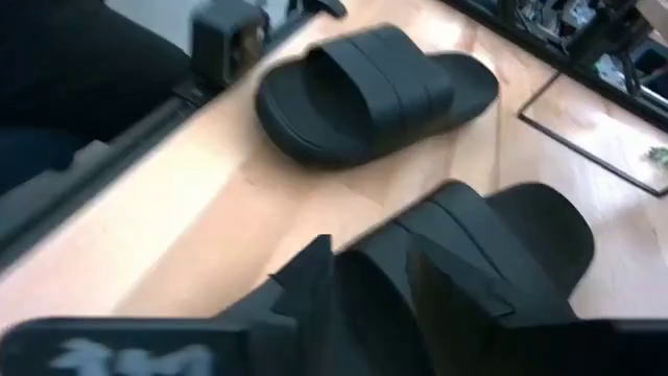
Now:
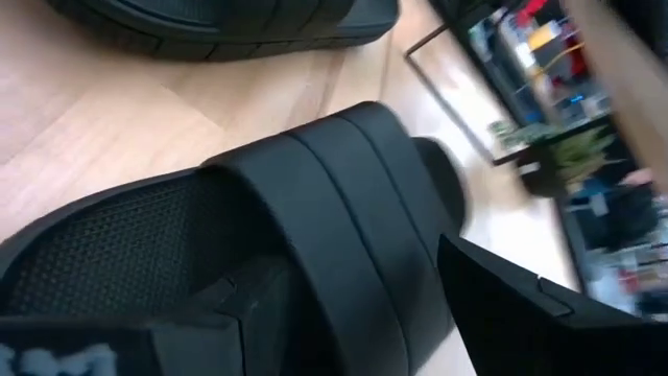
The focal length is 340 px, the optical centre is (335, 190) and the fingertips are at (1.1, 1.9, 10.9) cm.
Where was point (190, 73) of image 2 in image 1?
[357, 172]
